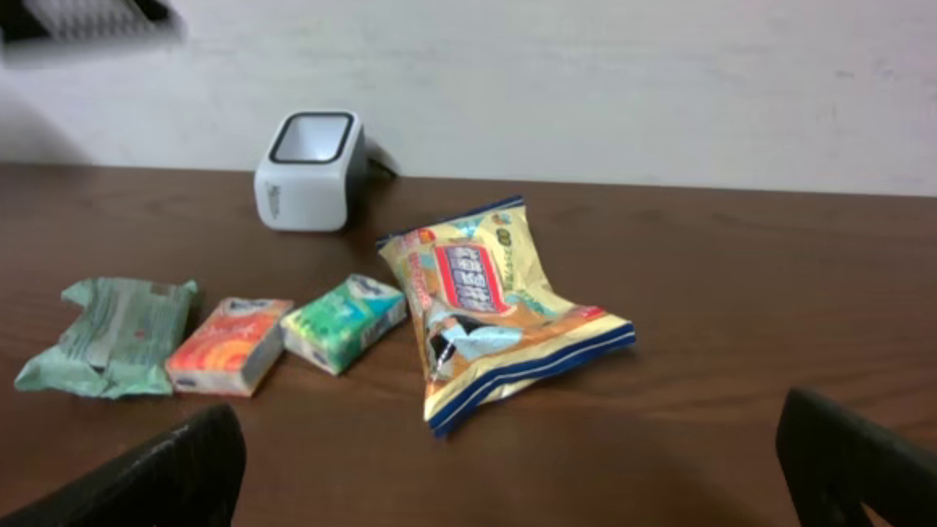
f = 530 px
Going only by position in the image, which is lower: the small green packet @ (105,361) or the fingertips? In the image, the fingertips appear lower than the small green packet @ (105,361).
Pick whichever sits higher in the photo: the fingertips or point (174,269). In the photo, point (174,269) appears higher than the fingertips.
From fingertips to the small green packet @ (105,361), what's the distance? Looks like 12.5 in.
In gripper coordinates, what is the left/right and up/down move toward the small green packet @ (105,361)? Go 9.3 in to the left and 4.5 in down.
